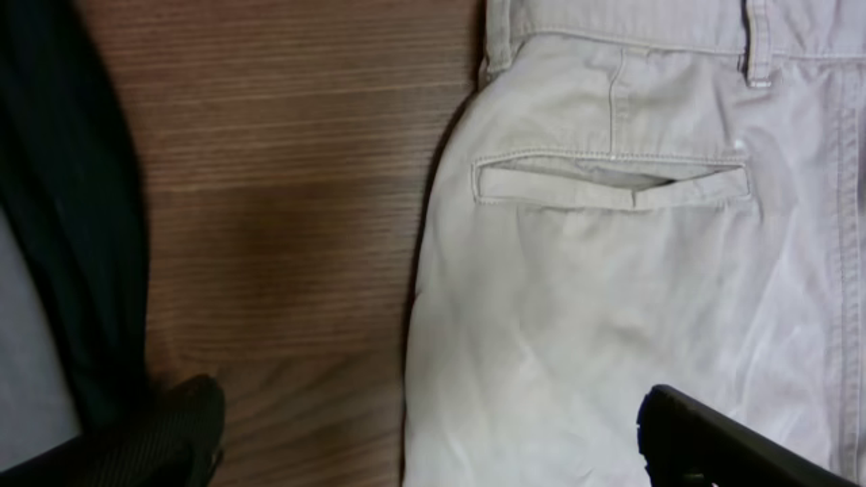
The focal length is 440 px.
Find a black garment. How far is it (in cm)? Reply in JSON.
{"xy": [71, 191], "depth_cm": 18.7}
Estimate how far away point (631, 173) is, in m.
0.23
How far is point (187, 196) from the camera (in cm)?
21.7
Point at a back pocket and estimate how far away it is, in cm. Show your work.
Location: (558, 181)
Opposite edges: (610, 208), (611, 160)
Size in the image = √((611 − 610)² + (208 − 160)²) = 48 px
Physical size ≈ 2.6 cm
Depth = focal length × physical size / size in the image = 440 × 2.6 / 48 = 23.8 cm
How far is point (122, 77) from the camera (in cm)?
20.9
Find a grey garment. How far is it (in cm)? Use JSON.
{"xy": [37, 407], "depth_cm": 18.4}
